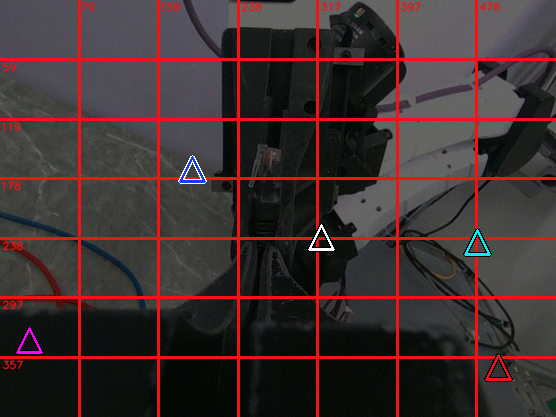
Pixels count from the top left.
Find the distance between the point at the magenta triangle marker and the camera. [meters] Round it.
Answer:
Along the camera's viewing axis, the point at the magenta triangle marker is 0.03 m out.
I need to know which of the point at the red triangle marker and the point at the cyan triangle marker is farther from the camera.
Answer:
Looking at the point at the red triangle marker and the point at the cyan triangle marker, the one further back is the point at the cyan triangle marker.
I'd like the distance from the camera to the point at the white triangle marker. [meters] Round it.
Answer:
The point at the white triangle marker lies at roughly 0.44 m from the camera.
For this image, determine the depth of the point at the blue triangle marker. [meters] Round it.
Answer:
The point at the blue triangle marker is at a depth of 0.66 m.
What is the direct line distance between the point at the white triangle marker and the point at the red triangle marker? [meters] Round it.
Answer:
Between the point at the white triangle marker and the point at the red triangle marker, the distance is 0.49 m.
